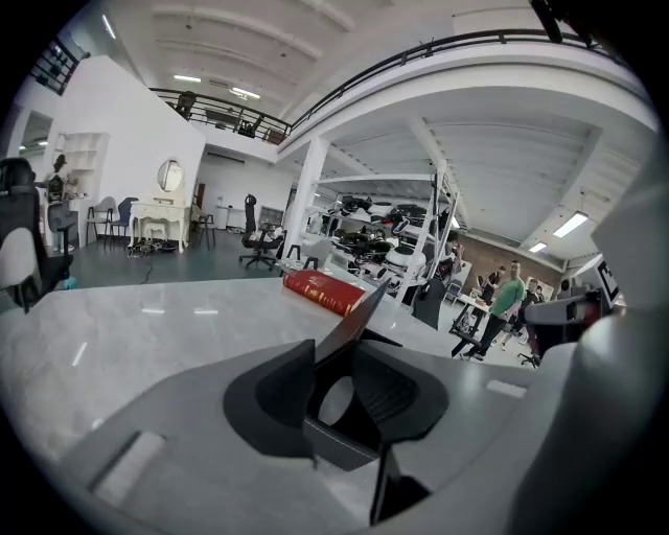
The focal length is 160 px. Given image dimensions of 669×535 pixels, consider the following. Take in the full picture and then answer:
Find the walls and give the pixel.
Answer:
(128, 131)

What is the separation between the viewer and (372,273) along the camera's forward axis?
4.335 feet

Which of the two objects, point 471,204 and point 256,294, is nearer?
point 256,294

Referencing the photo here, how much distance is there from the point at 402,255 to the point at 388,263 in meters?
0.152

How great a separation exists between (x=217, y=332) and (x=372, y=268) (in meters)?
1.263

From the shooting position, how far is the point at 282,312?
0.421m

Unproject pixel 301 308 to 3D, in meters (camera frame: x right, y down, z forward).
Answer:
(-0.097, 0.135, 0.470)

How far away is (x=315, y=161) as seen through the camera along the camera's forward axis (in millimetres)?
2336

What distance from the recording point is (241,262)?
254.2 cm

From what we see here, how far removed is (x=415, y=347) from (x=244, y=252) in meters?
3.472

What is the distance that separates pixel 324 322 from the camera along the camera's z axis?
0.437m

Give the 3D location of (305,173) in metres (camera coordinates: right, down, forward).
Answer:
(-0.455, -1.507, 2.389)

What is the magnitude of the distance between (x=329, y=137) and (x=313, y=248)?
1.864 metres

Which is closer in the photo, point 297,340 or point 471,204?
point 297,340

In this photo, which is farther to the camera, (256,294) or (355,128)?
(355,128)

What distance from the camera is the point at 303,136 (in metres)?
2.597

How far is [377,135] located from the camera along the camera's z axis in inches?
82.11

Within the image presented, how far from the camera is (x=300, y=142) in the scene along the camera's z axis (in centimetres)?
269.0
